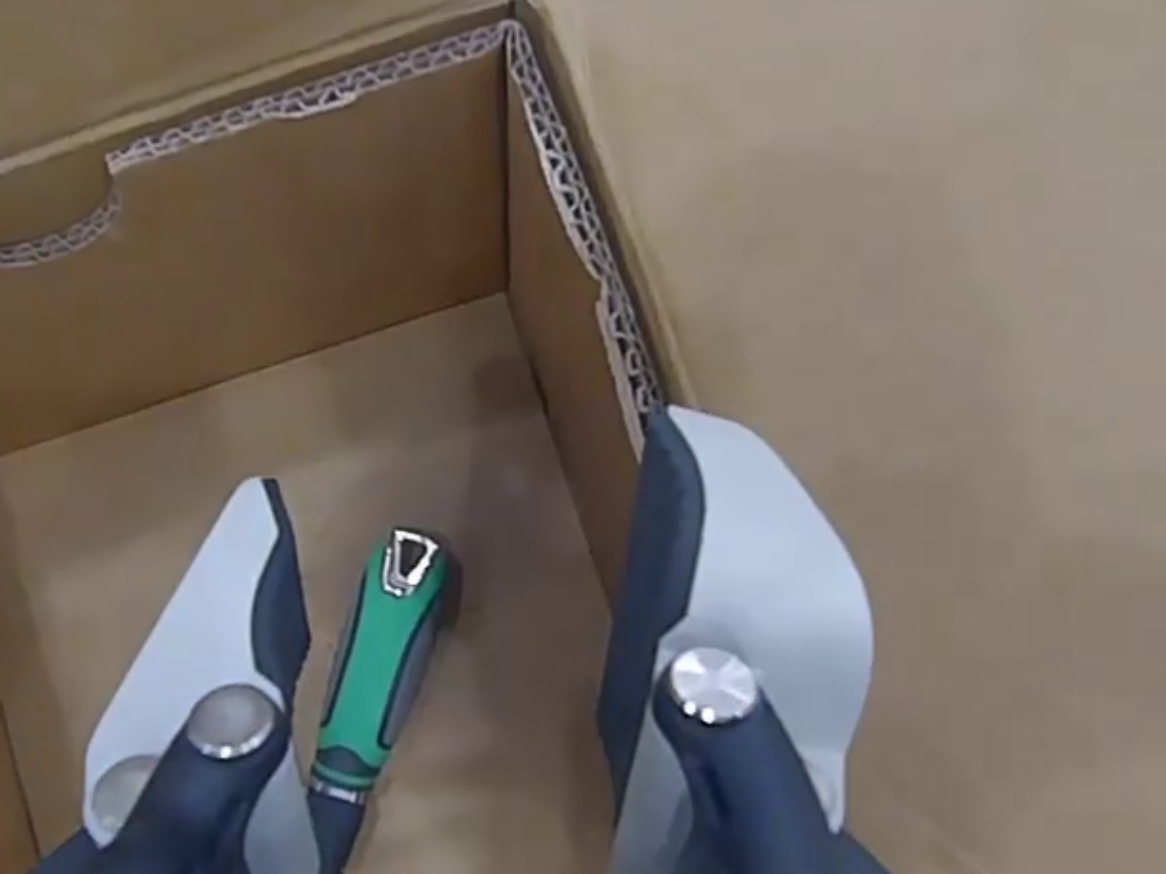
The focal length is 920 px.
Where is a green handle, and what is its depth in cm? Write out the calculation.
Pixel: (412, 581)
Edge pixels: (327, 783), (431, 538)
Apparent span = √((431 - 327)² + (783 - 538)²) = 266 px
Physical span ≈ 8.4 cm
Distance = focal length × physical span / apparent span = 920 × 8.4 / 266 = 29.1 cm
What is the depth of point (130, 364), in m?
0.29
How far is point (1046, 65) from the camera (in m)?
0.14
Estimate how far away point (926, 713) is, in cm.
13.9
